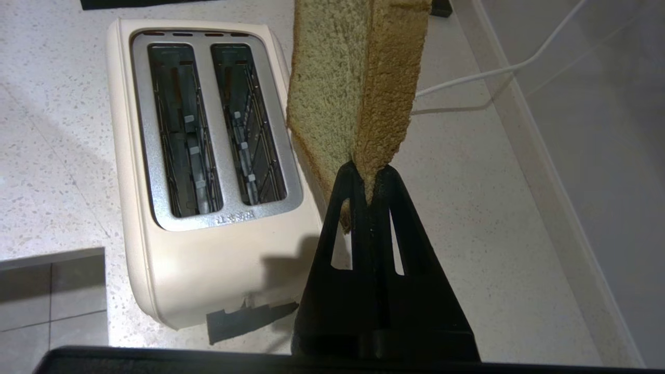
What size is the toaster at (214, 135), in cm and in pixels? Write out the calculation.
True size ≈ 21.4 cm
Opposite edges: (203, 21), (233, 311)
Size in the image = √((233 - 203)² + (311 - 21)²) = 292 px
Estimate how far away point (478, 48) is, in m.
0.635
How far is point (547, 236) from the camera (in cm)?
54.0
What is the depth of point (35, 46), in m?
0.375
